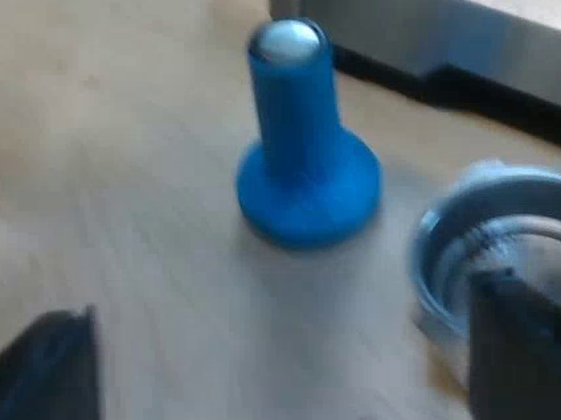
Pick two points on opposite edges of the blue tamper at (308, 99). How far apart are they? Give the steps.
Real span ≈ 7.5 cm
Endpoints: (308, 20), (308, 246)
Apparent span = 246 − 20 = 226 px
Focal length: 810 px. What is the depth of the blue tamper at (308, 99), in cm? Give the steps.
Depth = focal length × real span / apparent span = 810 × 7.5 / 226 = 26.9 cm
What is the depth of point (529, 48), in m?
0.265
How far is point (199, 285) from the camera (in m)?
0.270
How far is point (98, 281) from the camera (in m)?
0.277
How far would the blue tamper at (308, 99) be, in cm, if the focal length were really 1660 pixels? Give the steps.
Depth = focal length × real span / apparent span = 1660 × 7.5 / 226 = 55.1 cm
